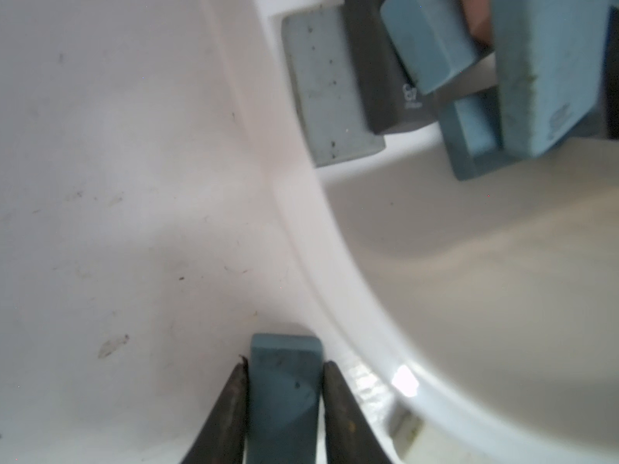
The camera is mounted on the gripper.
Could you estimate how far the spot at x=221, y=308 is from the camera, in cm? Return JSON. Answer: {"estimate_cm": 9.2}
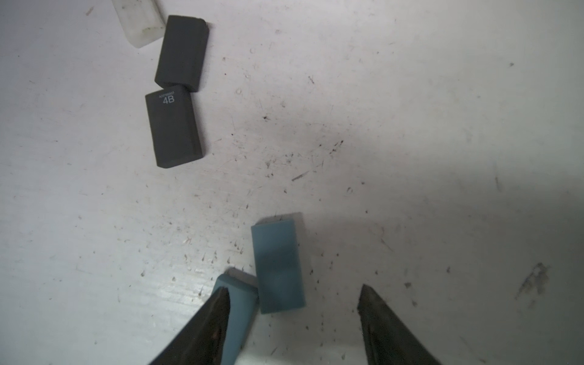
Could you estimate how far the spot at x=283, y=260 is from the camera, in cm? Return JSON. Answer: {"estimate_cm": 11.5}
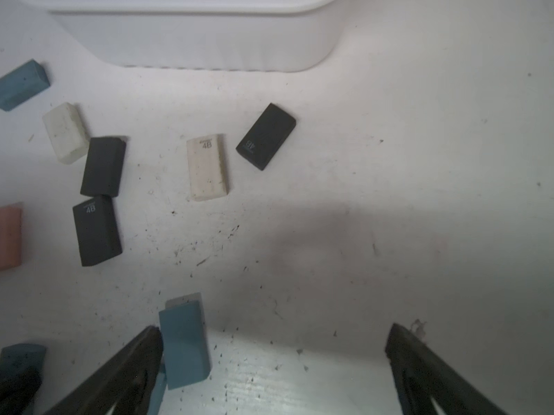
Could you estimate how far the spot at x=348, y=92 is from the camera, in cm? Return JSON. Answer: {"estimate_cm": 18.9}
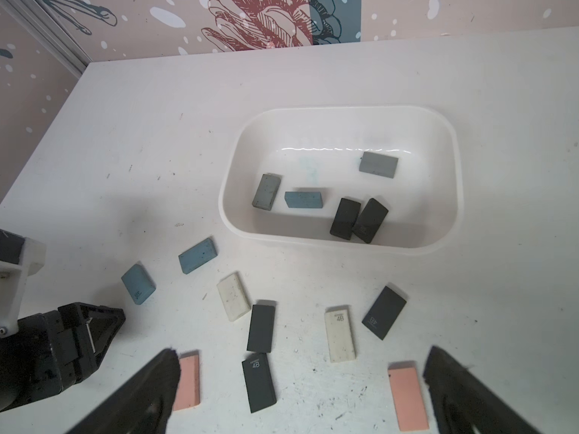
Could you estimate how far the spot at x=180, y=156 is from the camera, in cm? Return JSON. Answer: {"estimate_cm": 41.9}
